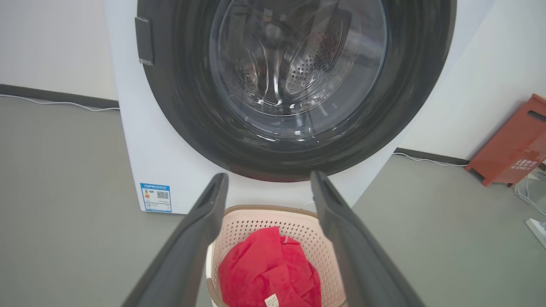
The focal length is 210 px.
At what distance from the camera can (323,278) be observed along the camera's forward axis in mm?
496

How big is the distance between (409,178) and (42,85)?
1813 mm

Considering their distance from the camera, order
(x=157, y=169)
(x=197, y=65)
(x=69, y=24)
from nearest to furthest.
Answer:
(x=197, y=65) < (x=157, y=169) < (x=69, y=24)

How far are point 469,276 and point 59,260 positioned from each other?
120.2cm

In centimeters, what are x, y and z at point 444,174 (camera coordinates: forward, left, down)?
(113.8, -98.8, 15.5)

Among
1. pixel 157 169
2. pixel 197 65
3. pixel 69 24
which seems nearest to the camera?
pixel 197 65

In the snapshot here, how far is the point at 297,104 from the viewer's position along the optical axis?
441 mm

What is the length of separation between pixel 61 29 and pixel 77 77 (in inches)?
8.03

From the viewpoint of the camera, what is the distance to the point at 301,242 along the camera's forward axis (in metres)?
0.574

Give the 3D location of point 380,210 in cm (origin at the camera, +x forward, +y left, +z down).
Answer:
(81.3, -43.6, 25.5)

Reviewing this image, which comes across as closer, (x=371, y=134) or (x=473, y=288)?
(x=371, y=134)

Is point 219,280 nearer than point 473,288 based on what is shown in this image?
Yes

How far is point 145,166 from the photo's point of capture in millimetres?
476

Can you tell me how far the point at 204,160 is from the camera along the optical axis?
1.558 feet

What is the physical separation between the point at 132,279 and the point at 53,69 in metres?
0.998

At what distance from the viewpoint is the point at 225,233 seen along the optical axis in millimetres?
507

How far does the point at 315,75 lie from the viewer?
1.334 ft

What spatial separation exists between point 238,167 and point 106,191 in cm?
46.6

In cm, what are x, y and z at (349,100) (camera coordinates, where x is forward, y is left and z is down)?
(41.3, -15.9, -9.3)

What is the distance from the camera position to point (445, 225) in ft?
2.724

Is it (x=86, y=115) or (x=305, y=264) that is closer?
(x=305, y=264)

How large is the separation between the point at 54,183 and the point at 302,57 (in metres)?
0.782

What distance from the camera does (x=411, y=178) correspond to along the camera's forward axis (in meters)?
1.032
